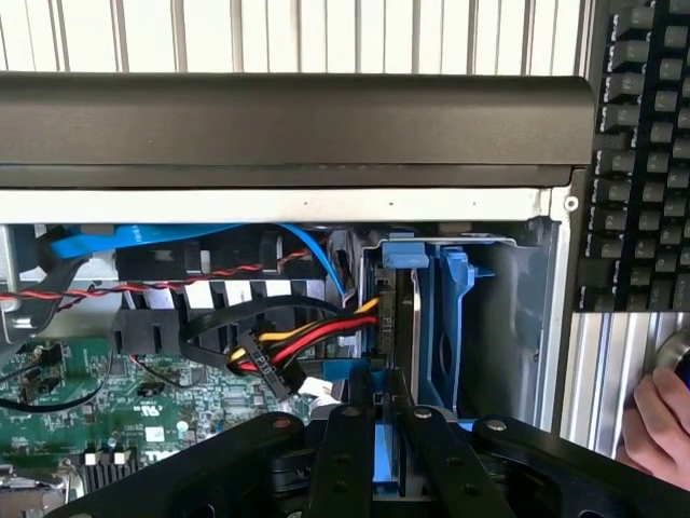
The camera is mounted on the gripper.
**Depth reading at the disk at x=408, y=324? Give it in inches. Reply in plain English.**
About 6.6 inches.

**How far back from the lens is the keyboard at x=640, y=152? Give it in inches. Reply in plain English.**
Roughly 11.0 inches.

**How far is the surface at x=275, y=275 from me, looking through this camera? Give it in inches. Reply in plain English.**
Around 8.4 inches.

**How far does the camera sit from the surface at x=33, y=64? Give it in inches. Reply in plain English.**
11.3 inches or so.

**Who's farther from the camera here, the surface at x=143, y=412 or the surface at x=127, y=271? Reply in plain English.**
The surface at x=143, y=412.

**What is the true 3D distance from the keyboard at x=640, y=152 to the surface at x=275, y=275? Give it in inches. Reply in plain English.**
I get 10.0 inches.

